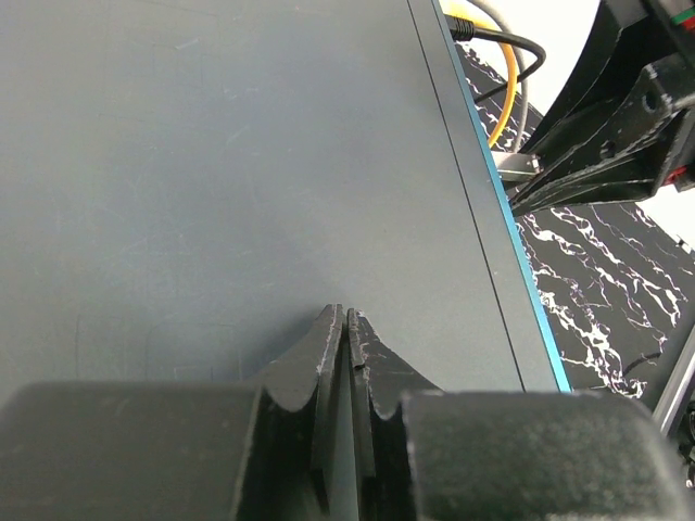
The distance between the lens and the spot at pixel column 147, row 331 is 13.0cm.
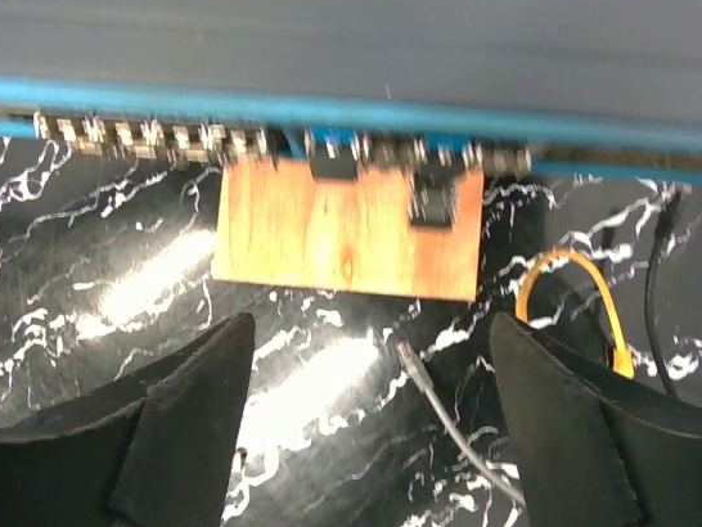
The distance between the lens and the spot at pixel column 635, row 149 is 13.6cm.
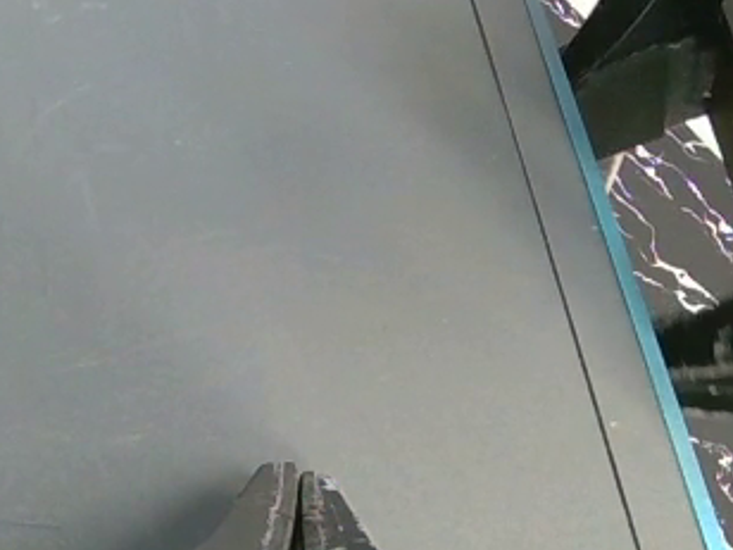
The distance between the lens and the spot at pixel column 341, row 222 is 18.7cm.
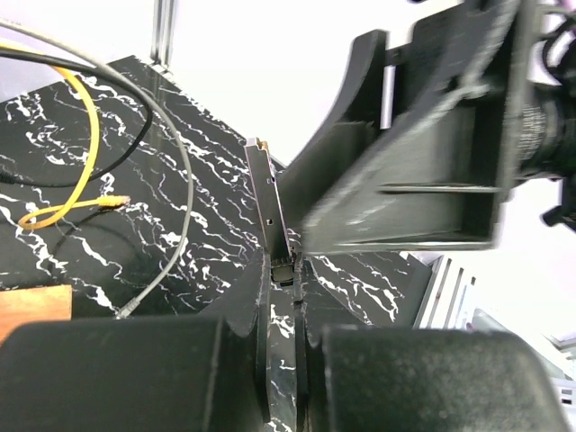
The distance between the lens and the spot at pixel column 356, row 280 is 59.8cm.
